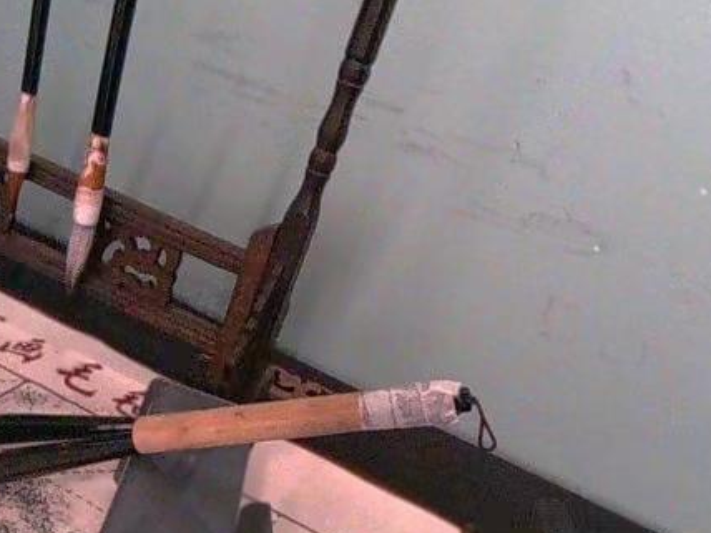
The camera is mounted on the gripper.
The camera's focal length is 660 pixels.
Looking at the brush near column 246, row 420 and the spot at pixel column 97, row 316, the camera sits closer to the brush near column 246, row 420.
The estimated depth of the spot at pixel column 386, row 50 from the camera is 39 cm.
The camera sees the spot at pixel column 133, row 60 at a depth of 44 cm.
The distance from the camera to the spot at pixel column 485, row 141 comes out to 39 cm.
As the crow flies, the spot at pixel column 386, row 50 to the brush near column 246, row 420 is 25 cm.
